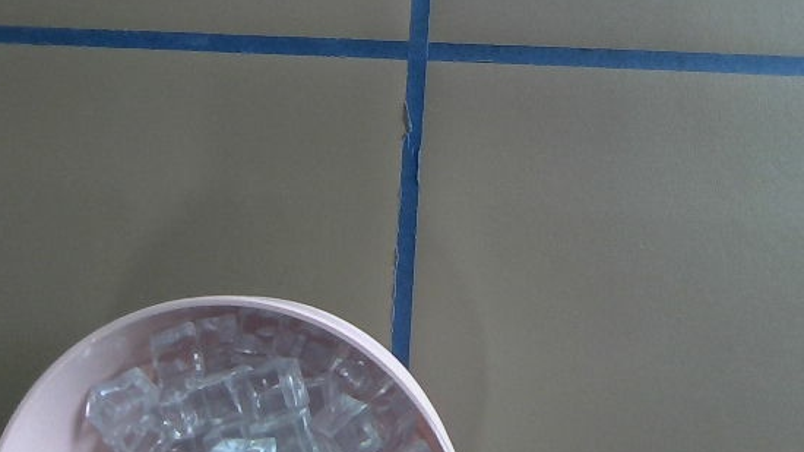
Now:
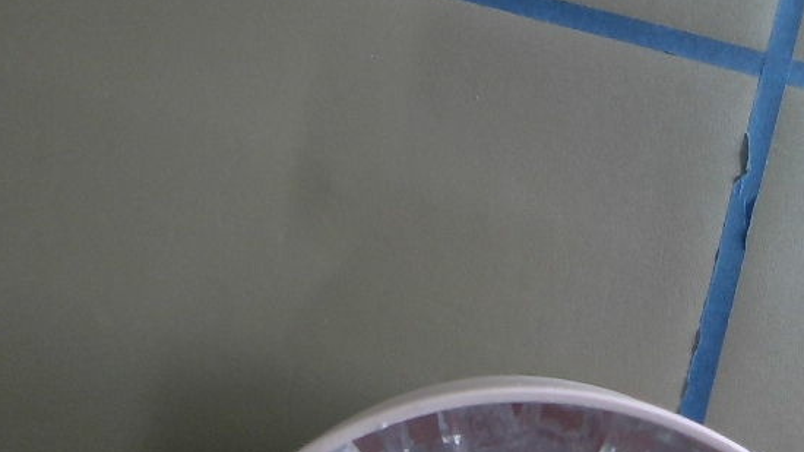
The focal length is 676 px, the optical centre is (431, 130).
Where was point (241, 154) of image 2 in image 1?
[61, 191]
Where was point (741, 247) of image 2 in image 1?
[416, 185]
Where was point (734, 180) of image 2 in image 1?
[402, 138]
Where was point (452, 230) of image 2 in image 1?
[214, 214]
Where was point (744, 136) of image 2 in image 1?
[403, 104]
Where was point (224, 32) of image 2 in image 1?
[33, 109]
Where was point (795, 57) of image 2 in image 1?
[430, 40]
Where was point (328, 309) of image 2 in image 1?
[140, 286]
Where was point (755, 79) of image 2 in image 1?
[404, 62]
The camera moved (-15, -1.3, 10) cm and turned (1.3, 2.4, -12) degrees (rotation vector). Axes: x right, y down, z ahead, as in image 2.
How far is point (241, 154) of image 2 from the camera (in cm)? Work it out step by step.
In image 1: (61, 191)
Lens distortion: small
Corrected for the turn = (61, 191) rotated by (-1.3, -2.4, 12) degrees = (17, 125)
Disparity in x = 17 - 241 = -224 px
Pixels from centre = 17 - 431 = -414 px
Depth = (focal length * move right - pixels from centre * move ahead) / disparity = (676 * (-15) - (-414) * 10) / (-224) = (-10140 - (-4140)) / (-224) = -6000 / (-224) = 26.8 cm
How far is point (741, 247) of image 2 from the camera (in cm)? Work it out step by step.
In image 1: (416, 185)
Lens distortion: small
Corrected for the turn = (416, 185) rotated by (-1.3, -2.4, 12) degrees = (375, 193)
Disparity in x = 375 - 741 = -366 px
Pixels from centre = 375 - 431 = -56 px
Depth = (focal length * move right - pixels from centre * move ahead) / disparity = (676 * (-15) - (-56) * 10) / (-366) = (-10140 - (-560)) / (-366) = -9580 / (-366) = 26.2 cm
